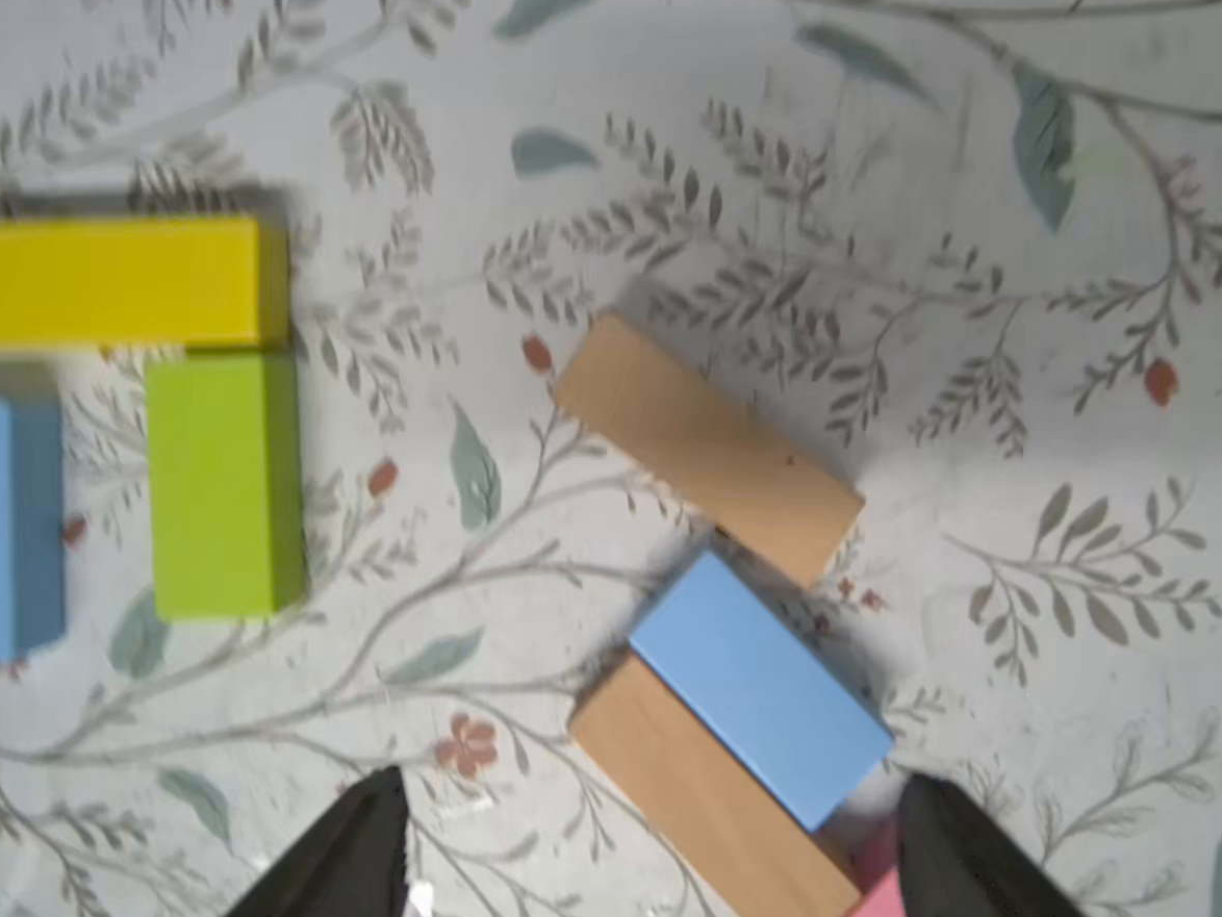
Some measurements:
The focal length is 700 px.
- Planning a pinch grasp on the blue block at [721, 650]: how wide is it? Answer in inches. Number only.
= 1.1
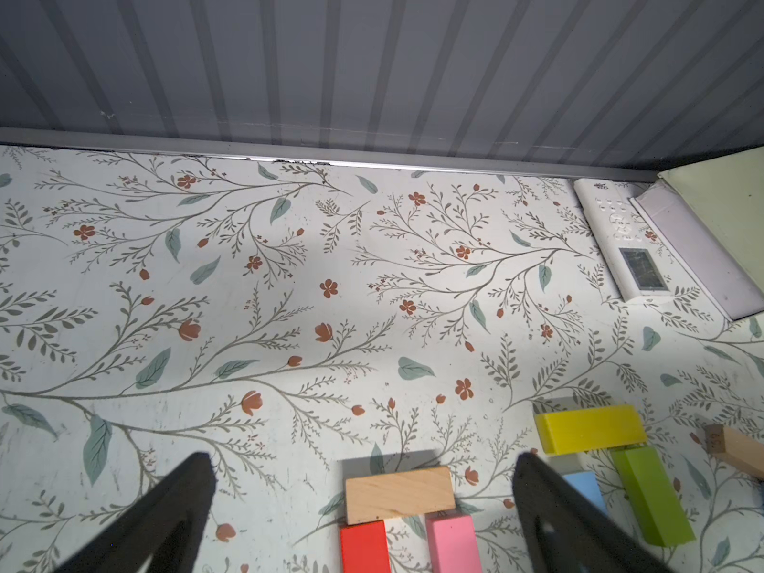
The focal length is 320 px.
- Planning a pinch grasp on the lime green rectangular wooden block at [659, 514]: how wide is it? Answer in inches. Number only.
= 1.3
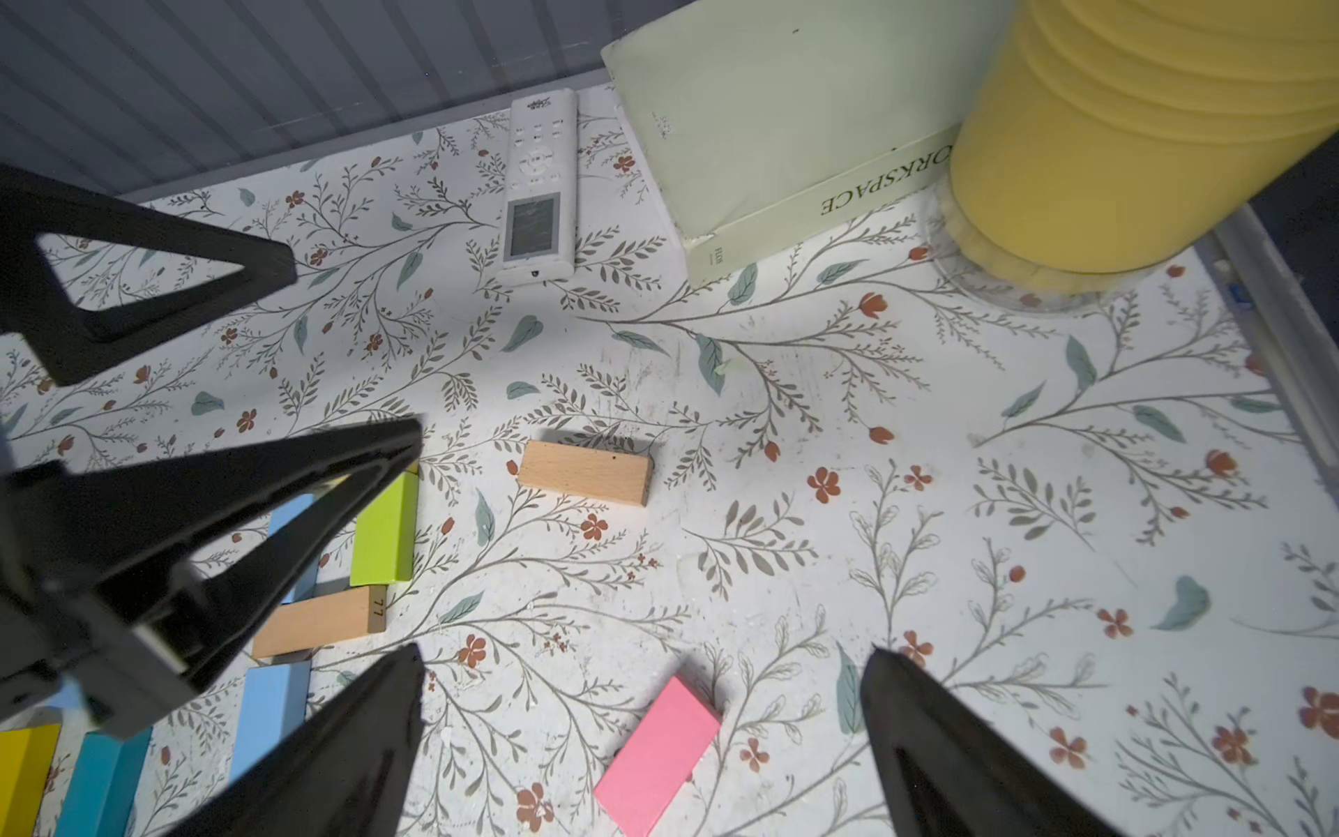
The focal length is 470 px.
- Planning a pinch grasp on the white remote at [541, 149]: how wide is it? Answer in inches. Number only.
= 2.1
